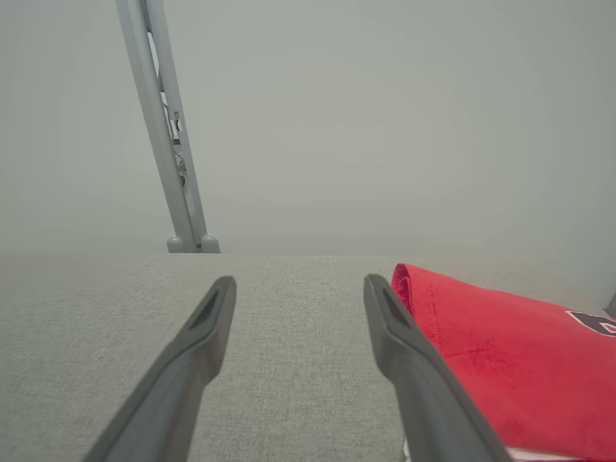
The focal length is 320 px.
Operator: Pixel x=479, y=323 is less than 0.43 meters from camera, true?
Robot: yep
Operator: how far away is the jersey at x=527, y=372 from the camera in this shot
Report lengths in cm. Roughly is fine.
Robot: about 20 centimeters
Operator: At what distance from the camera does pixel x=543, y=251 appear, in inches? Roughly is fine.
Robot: about 26 inches
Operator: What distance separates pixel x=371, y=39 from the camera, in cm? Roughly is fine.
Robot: about 53 centimeters
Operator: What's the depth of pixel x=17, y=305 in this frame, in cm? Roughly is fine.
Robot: about 29 centimeters
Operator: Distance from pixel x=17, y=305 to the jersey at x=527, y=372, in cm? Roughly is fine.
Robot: about 44 centimeters
